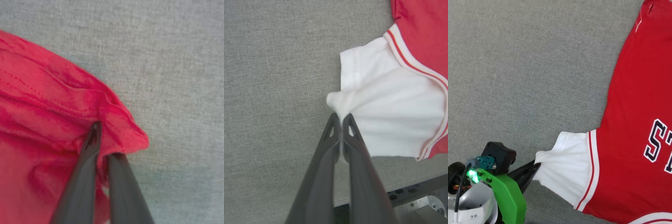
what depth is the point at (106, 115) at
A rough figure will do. Roughly 9 cm.
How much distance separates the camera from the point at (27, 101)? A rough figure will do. Roughly 8 cm.
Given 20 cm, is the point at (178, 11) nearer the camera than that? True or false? True
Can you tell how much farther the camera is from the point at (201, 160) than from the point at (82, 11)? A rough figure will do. Around 3 cm deeper.
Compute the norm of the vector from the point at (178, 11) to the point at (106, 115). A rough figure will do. Around 7 cm.
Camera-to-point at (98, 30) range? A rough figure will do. Roughly 8 cm.
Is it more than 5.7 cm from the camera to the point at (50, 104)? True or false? True
